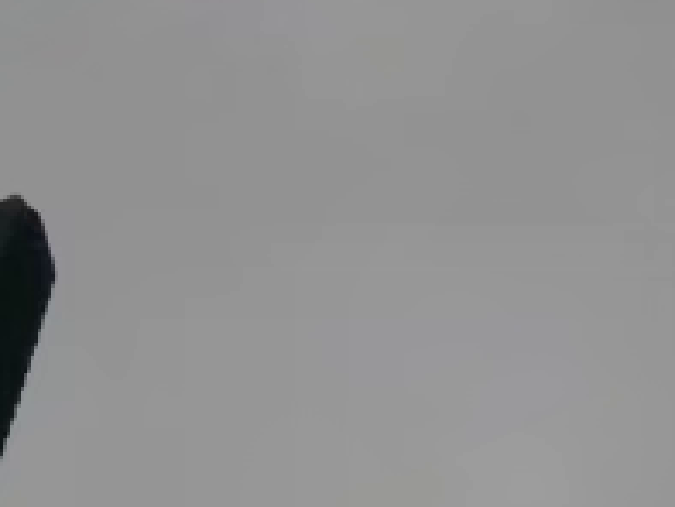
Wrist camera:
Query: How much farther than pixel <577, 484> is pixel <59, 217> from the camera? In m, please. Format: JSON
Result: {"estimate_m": 0.059}
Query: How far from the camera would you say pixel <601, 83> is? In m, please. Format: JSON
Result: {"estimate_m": 0.389}
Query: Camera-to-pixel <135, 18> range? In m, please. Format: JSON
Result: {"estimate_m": 0.401}
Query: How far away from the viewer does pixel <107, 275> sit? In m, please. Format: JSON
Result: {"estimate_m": 0.308}
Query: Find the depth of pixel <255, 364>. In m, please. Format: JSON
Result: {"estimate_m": 0.287}
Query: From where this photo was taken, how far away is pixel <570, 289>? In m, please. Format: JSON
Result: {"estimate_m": 0.313}
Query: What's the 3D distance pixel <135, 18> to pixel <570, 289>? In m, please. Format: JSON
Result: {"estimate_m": 0.188}
